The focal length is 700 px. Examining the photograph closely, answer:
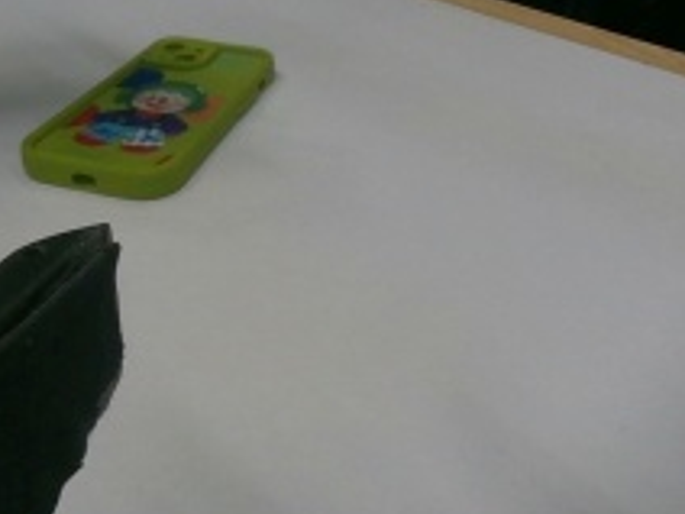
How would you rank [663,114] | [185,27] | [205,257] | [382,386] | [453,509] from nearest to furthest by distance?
1. [453,509]
2. [382,386]
3. [205,257]
4. [663,114]
5. [185,27]

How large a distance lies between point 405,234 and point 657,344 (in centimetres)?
10.0

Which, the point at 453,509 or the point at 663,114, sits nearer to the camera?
the point at 453,509

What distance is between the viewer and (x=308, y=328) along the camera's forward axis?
0.239 metres

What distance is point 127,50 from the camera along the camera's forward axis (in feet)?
1.422

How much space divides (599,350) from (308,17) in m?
0.343

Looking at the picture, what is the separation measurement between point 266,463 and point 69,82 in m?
0.282

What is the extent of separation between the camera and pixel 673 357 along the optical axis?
0.232m

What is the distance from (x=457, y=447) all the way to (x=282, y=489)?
5.1 centimetres

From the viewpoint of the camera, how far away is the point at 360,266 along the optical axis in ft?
0.874

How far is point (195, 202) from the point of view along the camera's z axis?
0.983ft

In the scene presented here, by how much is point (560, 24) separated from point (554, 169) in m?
0.268

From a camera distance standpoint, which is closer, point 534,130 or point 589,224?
point 589,224

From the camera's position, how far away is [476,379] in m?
0.223

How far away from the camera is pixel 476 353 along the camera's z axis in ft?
0.762

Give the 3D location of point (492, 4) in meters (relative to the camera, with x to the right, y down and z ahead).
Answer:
(0.125, -0.209, 0.573)

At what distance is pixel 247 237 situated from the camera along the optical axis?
27.9 cm

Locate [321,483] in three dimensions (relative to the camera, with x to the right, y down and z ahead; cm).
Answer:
(-0.6, 6.1, 19.3)

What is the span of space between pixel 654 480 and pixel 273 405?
109 millimetres

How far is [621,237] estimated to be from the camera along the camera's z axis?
0.286 meters

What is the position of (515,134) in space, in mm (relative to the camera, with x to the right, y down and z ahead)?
(88, -63, 355)

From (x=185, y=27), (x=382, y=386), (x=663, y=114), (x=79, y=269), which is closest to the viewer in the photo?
(x=79, y=269)

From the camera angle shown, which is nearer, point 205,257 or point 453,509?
point 453,509
